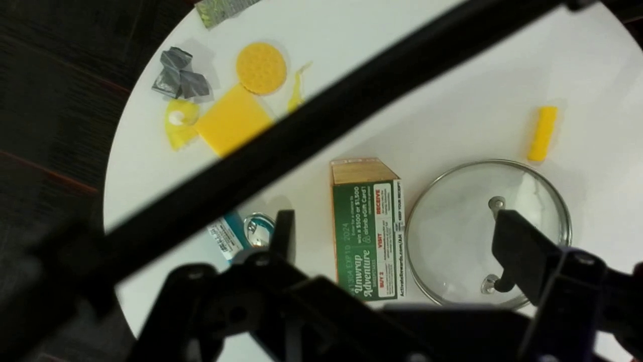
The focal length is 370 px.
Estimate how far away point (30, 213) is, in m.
1.15
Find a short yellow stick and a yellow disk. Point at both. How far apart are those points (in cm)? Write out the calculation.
Short yellow stick: at (542, 133), depth: about 35.8 cm
Yellow disk: at (260, 68), depth: about 35.4 cm
Offset across the image: about 28.0 cm
Depth offset = 35.8 - 35.4 = 0.4 cm
Distance = sqrt(offset across the image^2 + depth offset^2) = sqrt(28.0^2 + 0.4^2) = 28.0 cm
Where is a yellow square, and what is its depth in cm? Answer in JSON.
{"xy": [236, 118], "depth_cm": 36.4}
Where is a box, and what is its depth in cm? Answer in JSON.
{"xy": [367, 237], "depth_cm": 26.3}
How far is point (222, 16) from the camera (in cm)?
34.7
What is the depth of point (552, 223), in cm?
38.1
